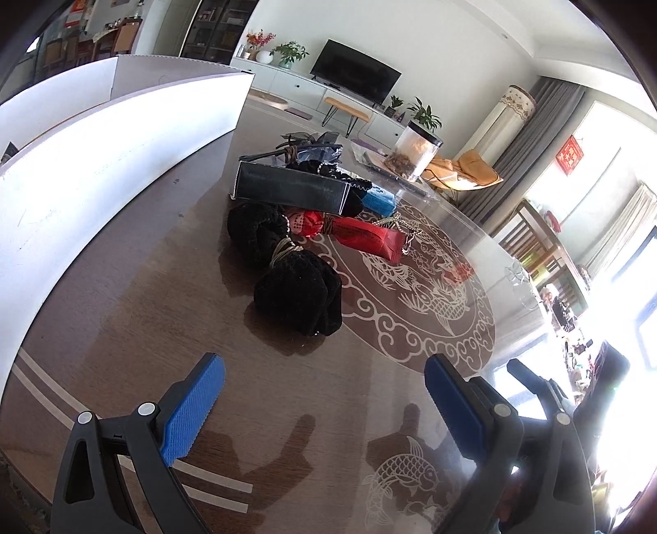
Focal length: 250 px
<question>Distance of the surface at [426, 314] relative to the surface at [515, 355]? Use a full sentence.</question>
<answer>The estimated distance from the surface at [426, 314] to the surface at [515, 355] is 21.9 centimetres.</answer>
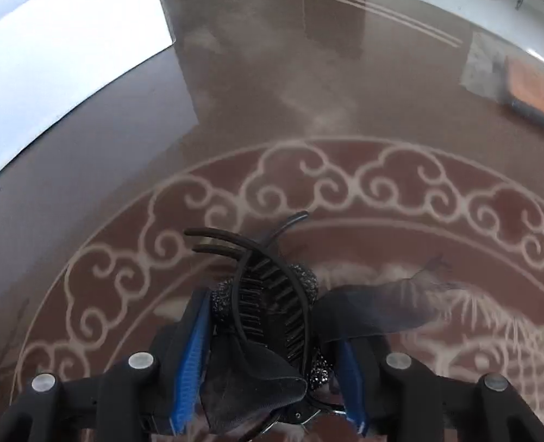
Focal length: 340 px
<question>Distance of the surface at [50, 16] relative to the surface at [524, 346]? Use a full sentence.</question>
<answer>The estimated distance from the surface at [50, 16] to the surface at [524, 346] is 32.3 centimetres.</answer>
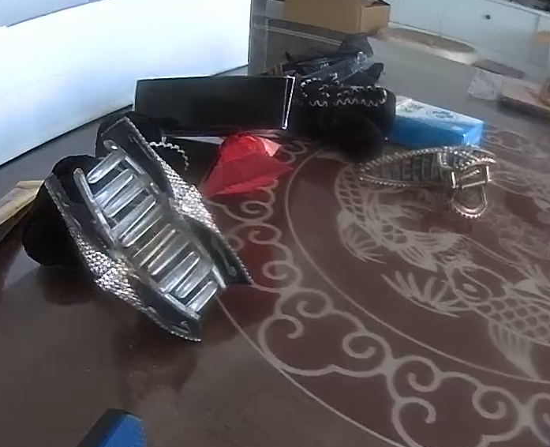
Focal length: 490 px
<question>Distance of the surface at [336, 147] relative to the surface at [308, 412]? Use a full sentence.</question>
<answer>The estimated distance from the surface at [336, 147] to the surface at [308, 412] is 20.7 centimetres.</answer>
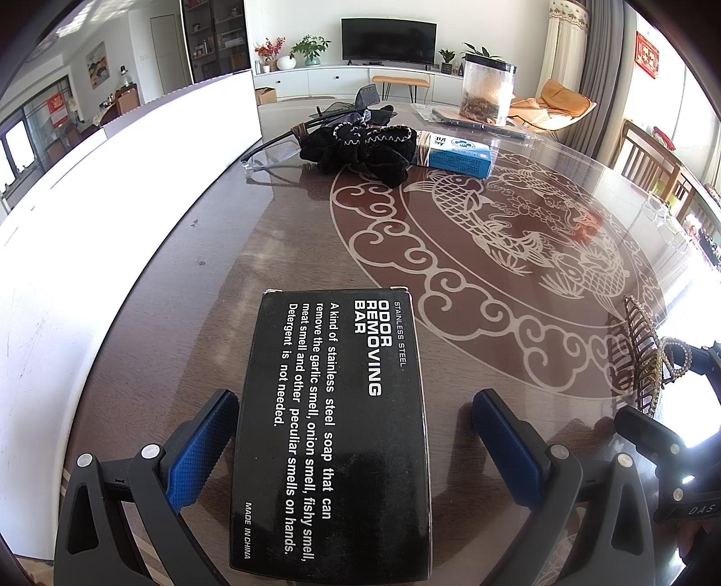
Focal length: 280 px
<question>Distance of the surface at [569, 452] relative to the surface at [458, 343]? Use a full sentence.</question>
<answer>The estimated distance from the surface at [569, 452] to the surface at [458, 343] is 7.8 centimetres.</answer>
